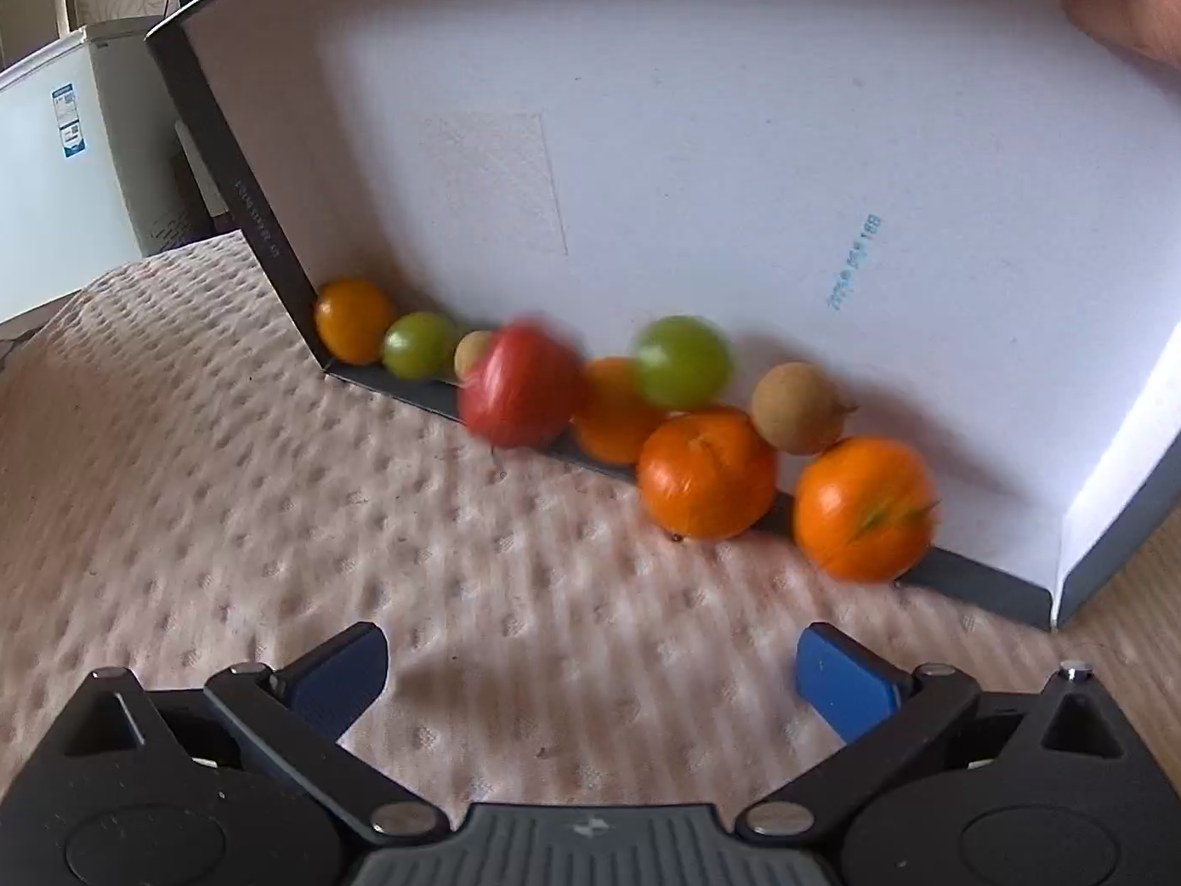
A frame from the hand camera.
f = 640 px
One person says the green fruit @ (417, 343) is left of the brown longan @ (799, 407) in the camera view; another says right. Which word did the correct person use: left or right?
left

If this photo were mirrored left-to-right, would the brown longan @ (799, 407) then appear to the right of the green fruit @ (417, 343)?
no

